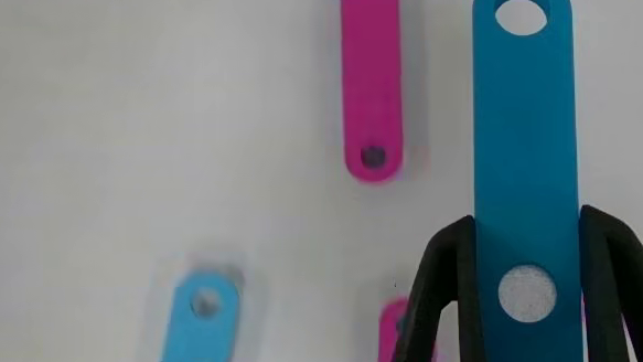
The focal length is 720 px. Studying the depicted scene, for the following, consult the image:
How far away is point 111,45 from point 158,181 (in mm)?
48

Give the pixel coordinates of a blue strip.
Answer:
[526, 150]

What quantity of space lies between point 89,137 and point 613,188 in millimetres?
184

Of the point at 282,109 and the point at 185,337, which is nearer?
the point at 185,337

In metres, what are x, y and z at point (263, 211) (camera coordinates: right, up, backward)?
(-0.019, -0.011, -0.256)

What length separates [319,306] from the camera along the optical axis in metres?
0.250

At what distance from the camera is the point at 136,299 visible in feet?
0.828

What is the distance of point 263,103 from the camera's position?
26.3 cm

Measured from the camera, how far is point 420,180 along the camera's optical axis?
257mm

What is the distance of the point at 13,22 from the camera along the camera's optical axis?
27.0 centimetres

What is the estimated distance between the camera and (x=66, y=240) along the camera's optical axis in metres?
0.256

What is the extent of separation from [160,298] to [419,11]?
135 millimetres

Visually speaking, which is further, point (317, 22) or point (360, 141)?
point (317, 22)

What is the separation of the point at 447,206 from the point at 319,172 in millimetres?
46

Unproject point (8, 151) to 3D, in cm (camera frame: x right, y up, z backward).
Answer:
(-9.9, 0.8, -26.2)

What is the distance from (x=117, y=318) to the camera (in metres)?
0.251

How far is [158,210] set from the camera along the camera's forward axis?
0.257 m
